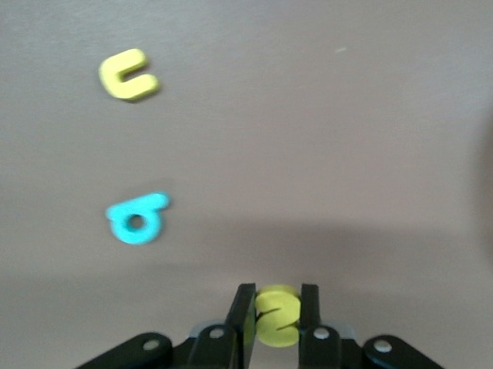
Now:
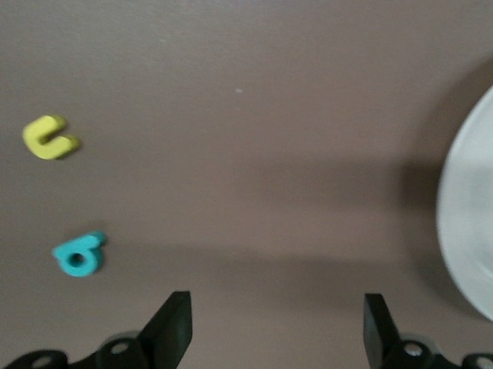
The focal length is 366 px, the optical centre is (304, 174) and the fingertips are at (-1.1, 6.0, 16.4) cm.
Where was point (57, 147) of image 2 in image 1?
[135, 87]
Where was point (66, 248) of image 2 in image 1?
[125, 207]
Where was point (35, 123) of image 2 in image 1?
[117, 57]
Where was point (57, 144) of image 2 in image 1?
[136, 84]
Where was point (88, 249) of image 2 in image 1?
[151, 211]
